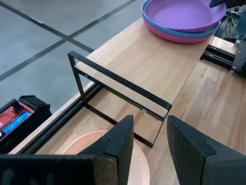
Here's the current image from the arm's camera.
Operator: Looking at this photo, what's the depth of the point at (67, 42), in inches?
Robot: Approx. 81.2 inches
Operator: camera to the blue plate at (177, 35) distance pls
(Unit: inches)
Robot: Approx. 14.1 inches
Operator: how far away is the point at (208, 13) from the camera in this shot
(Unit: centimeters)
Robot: Approx. 40.2 centimeters
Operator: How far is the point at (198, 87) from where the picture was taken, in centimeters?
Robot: Approx. 50.2 centimeters
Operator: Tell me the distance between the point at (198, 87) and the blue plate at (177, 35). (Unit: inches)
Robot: Approx. 8.5 inches
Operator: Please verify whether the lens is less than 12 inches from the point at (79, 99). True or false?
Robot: False
